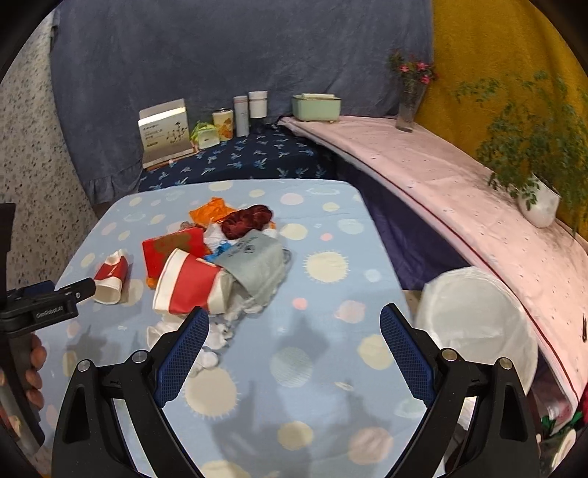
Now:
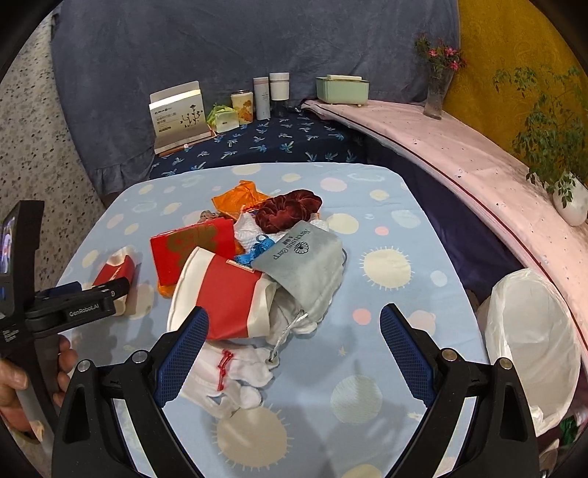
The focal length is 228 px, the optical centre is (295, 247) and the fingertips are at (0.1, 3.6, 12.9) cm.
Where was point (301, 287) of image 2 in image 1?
[248, 278]
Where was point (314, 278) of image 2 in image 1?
[258, 272]
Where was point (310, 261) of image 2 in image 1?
[255, 259]
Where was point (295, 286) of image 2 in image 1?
[244, 278]
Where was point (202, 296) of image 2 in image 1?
[177, 285]
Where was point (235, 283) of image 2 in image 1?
[201, 275]
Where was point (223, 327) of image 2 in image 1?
[190, 306]
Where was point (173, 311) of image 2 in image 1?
[156, 298]
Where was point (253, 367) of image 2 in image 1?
[212, 335]
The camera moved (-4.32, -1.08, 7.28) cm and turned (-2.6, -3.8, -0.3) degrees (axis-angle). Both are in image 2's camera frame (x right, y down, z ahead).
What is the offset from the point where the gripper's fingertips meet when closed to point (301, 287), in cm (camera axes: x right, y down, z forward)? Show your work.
Match in image 1: (248, 278)
Lens distortion: too large to triangulate
Depth ≈ 19.0 cm
Right of the camera = (x − centre x) × depth / focal length = (301 − 295) × 19.0 / 228 = 0.5 cm
Down from the camera = (y − centre y) × depth / focal length = (287 − 247) × 19.0 / 228 = 3.3 cm
From the fingertips = (right, down, depth) − fingertips = (0.5, 3.3, 19.0) − (0.1, 3.6, 12.9) = (0.4, -0.3, 6.1) cm
If I closed now, would that point be between the fingertips? no
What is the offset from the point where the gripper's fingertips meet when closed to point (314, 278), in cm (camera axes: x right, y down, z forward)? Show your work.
Match in image 1: (258, 272)
Lens distortion: small
With the camera's turn undone = (258, 272) rotated by (2.6, 3.8, 0.3) degrees = (273, 261)
Shift in x = 273 − 314 = -41 px
Pixels from centre = 273 − 295 = -22 px
Depth = (focal length × move right − pixels from centre × move ahead) / shift = (228 × (-4.32) − (-22) × 7.28) / (-41) = (-984.96 − (-160.16)) / (-41) = -824.8 / (-41) = 20.1 cm
Right of the camera = (x − centre x) × depth / focal length = (314 − 295) × 20.1 / 228 = 1.7 cm
Down from the camera = (y − centre y) × depth / focal length = (278 − 247) × 20.1 / 228 = 2.7 cm
From the fingertips = (right, down, depth) − fingertips = (1.7, 2.7, 20.1) − (0.1, 3.6, 12.9) = (1.6, -0.9, 7.2) cm
If I closed now, would that point be between the fingertips? no
